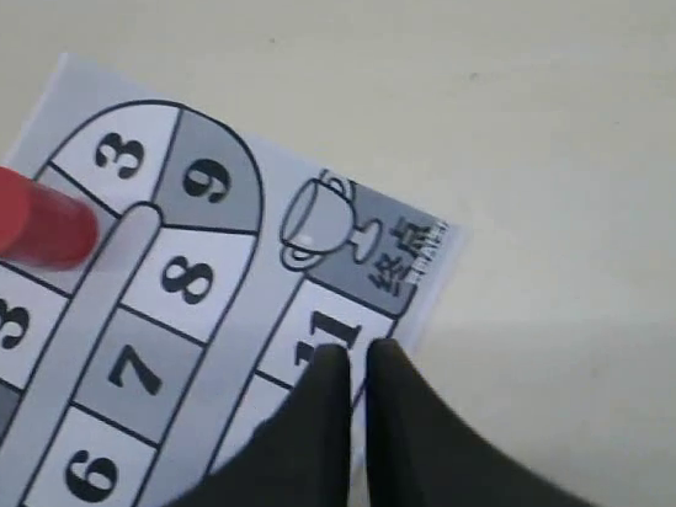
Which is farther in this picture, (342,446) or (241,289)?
(241,289)

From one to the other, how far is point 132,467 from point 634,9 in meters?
0.300

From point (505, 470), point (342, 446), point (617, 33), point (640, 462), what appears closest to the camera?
point (505, 470)

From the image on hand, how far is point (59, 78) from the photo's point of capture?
290 mm

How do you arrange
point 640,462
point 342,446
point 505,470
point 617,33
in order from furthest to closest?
point 617,33
point 640,462
point 342,446
point 505,470

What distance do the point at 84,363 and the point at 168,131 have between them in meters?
0.111

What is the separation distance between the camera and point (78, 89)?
28.9cm

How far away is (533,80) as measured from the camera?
0.275 metres

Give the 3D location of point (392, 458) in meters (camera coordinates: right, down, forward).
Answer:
(0.007, 0.026, 0.078)

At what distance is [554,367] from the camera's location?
255 millimetres

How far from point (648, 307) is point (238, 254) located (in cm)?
17.6

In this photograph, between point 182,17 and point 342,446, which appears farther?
point 182,17

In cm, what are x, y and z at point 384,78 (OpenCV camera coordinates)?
(2.2, -8.1, 27.9)

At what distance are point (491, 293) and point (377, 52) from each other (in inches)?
4.81

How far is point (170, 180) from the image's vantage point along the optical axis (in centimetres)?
27.9

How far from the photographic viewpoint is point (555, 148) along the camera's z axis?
269 mm

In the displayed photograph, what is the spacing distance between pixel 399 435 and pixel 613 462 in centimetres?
20.5

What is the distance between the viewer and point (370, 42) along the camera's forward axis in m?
0.283

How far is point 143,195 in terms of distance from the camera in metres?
0.278

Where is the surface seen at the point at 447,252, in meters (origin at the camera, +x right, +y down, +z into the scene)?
(0.048, 0.000, 0.265)

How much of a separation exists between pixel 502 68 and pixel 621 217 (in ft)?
0.275

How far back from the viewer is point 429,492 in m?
0.065

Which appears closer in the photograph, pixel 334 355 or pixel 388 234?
pixel 334 355
